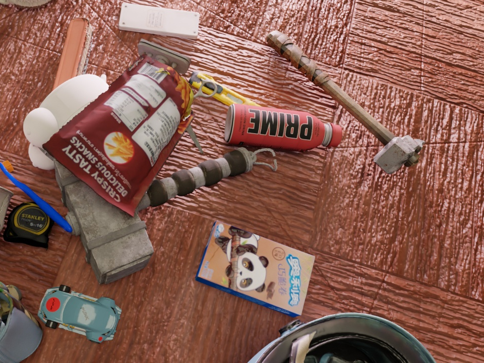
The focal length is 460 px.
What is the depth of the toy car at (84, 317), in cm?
61.0
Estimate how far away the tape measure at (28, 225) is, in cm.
64.2
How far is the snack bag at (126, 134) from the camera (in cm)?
60.3
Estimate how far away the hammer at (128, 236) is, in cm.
66.8
